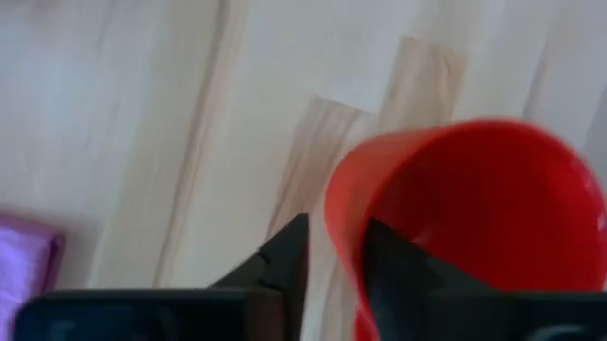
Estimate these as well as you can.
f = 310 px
Prompt: How far do I need to slide sideways to line up with the red mug? Answer in mm.
Response: 66 mm right

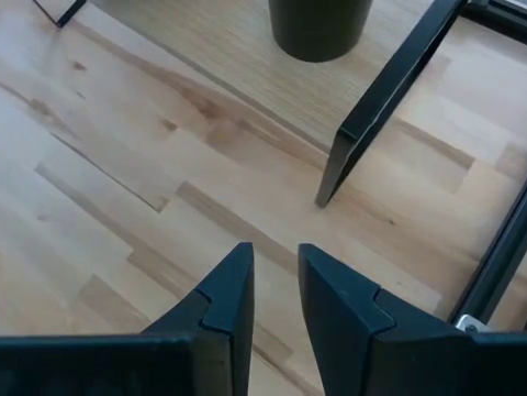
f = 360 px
Prompt: How far do I need to slide sideways to line up with the black cup? Answer in mm.
Response: 27 mm right

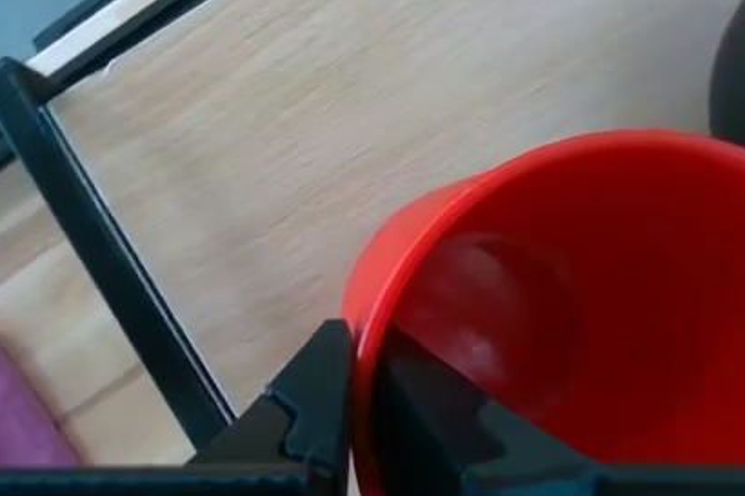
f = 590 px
Prompt: How far do I need to slide sideways to line up with the red mug? Answer in mm.
Response: 63 mm right

